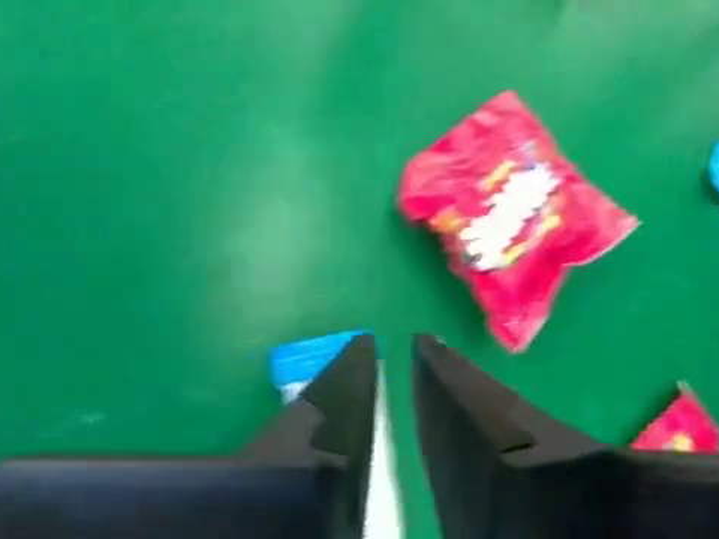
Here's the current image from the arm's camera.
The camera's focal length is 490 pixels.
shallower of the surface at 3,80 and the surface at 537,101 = the surface at 3,80
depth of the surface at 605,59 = 21.9 centimeters
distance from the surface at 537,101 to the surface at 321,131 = 9.6 centimeters
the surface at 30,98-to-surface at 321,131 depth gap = 3.0 centimeters
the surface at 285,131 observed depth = 15.8 centimeters
